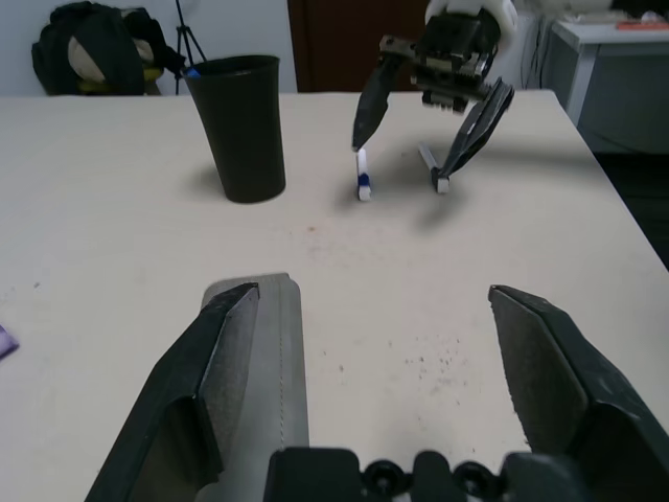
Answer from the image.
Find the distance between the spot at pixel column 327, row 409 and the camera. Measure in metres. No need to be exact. The distance from the camera to the spot at pixel column 327, row 409 is 0.20 m.
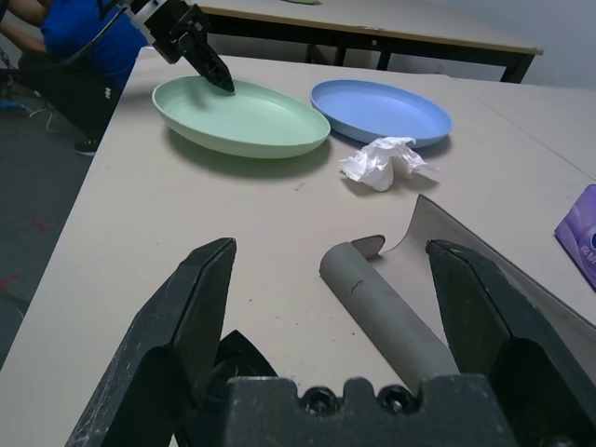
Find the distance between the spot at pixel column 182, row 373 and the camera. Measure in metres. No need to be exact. The distance from the camera to the spot at pixel column 182, row 373 is 0.08 m.
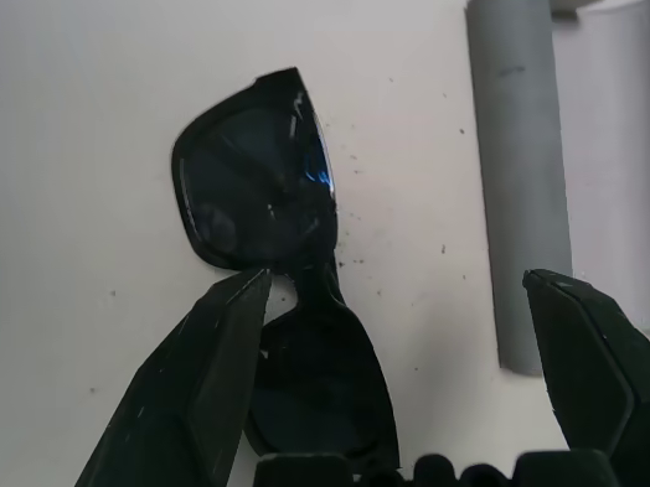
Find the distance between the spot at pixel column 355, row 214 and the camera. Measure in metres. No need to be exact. The distance from the camera to the spot at pixel column 355, row 214 is 0.18 m.
